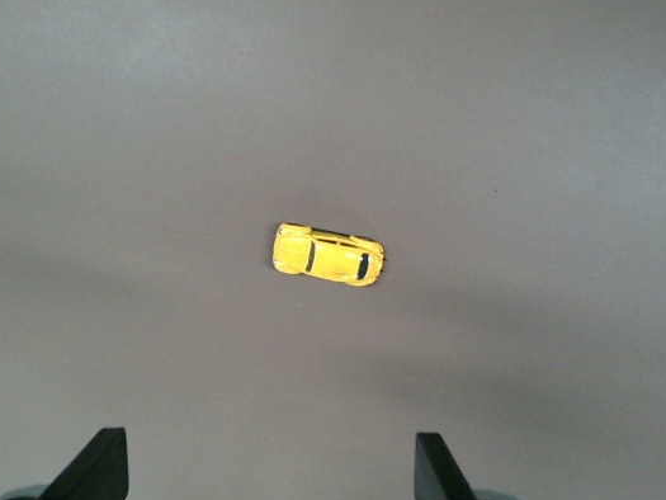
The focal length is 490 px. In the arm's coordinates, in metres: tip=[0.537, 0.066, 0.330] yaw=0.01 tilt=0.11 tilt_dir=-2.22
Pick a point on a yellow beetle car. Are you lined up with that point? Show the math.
Yellow beetle car: pixel (331, 255)
Where the gripper would land: (314, 262)
Error right in the image ≈ 0.016 m
Error up in the image ≈ 0.007 m
Image right, in the arm's axes = (cos(yaw), sin(yaw)) = (cos(0.01), sin(0.01)) = (1.000, 0.010)
Image up, in the arm's axes = (-sin(yaw), cos(yaw)) = (-0.010, 1.000)
Move = error right · image right + error up · image up = 0.016 · (1.000, 0.010) + 0.007 · (-0.010, 1.000) = (0.016, 0.007) m
New position = tip + move = (0.537, 0.066) + (0.016, 0.007) = (0.553, 0.073) m
Length of the move = √(0.016² + 0.007²) = 0.017 m
Lined up (within 0.02 m)? 0.017 < 0.02, so yes
